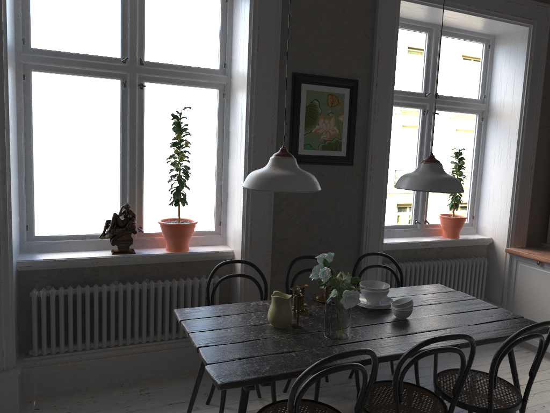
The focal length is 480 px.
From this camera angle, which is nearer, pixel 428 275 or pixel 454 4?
pixel 454 4

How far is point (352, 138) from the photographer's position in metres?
3.47

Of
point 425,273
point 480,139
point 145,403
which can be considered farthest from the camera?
point 480,139

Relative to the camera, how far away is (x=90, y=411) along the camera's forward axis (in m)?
2.90

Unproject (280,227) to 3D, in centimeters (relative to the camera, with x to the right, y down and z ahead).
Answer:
(-10, 15, 335)

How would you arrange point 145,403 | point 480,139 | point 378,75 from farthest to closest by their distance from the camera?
point 480,139 → point 378,75 → point 145,403

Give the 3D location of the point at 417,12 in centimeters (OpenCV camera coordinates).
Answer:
(96, -154, 378)

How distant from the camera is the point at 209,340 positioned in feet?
7.40

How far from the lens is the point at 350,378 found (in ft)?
11.4

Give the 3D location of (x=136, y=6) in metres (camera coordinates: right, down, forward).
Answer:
(-1.04, -1.30, 3.11)

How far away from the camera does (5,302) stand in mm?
2670

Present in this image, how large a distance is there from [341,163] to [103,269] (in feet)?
5.84

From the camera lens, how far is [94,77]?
122 inches

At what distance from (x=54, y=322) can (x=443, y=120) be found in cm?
760

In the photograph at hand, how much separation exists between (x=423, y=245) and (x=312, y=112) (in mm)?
1604

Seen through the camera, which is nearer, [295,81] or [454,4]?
[295,81]

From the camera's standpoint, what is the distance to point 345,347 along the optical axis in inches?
88.6

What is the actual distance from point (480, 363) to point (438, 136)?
5700mm

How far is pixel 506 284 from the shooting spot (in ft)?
14.0

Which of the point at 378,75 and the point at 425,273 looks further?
the point at 425,273

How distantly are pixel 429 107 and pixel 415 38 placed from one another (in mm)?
4691

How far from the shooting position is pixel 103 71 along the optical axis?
3.09 m

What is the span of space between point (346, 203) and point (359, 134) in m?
0.52
